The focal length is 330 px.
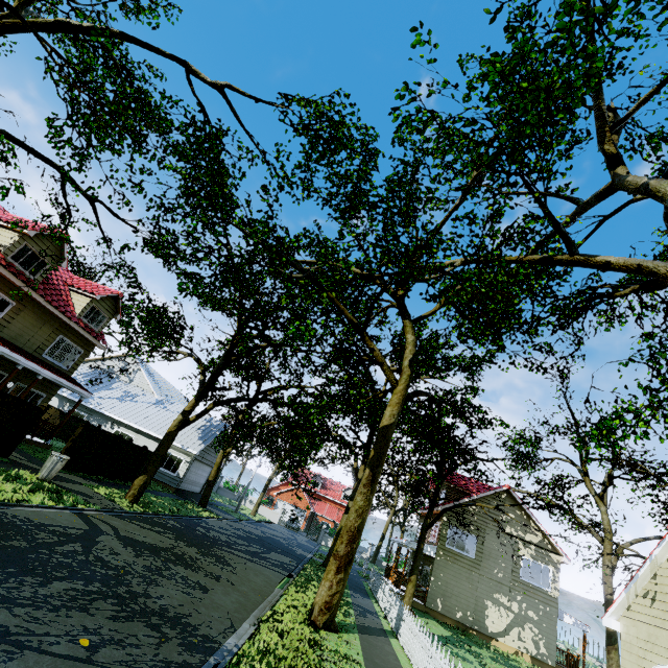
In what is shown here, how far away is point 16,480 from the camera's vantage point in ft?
35.0

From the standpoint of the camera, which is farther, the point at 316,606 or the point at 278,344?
the point at 278,344

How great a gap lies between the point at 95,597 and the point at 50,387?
17.6 meters

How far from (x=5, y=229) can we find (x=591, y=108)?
29.0 m

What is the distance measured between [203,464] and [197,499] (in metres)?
2.78

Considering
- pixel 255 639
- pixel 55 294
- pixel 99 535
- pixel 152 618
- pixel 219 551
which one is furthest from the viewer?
pixel 55 294

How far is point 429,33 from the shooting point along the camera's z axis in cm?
1062

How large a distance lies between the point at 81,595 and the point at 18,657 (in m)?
2.24

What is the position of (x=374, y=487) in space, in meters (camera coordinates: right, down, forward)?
(1.40, 5.35, 11.62)

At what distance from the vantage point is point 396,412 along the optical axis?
12.9 m

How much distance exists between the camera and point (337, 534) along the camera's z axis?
24.2m

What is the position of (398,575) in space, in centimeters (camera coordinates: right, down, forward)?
(459, 1727, 2388)

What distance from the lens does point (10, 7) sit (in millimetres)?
9969

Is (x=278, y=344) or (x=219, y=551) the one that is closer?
(x=219, y=551)

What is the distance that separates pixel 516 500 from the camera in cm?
2472

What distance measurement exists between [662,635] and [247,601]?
13.3 meters

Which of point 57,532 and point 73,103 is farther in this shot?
point 73,103

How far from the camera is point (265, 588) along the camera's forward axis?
38.8ft

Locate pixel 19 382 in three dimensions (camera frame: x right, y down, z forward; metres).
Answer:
(-16.34, 2.52, 17.34)

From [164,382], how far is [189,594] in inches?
1413

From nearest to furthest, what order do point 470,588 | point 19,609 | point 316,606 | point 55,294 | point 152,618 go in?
1. point 19,609
2. point 152,618
3. point 316,606
4. point 55,294
5. point 470,588

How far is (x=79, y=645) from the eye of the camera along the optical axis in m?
4.68

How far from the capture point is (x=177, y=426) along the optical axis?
674 inches
